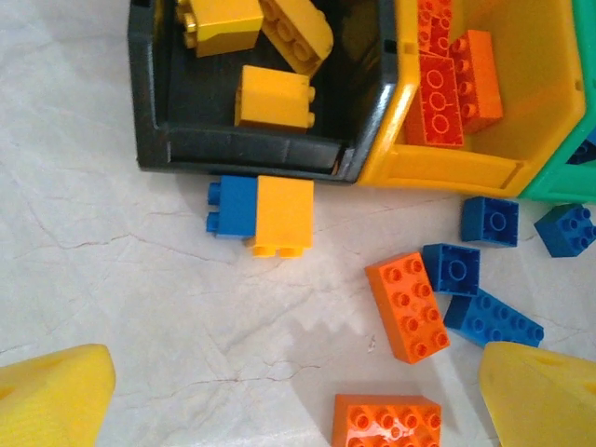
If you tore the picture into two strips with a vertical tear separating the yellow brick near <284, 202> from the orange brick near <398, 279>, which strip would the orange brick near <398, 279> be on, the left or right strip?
right
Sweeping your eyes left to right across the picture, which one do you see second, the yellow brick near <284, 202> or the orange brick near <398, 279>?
the orange brick
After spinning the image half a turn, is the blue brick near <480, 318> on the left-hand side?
yes
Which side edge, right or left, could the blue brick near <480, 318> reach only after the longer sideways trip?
left
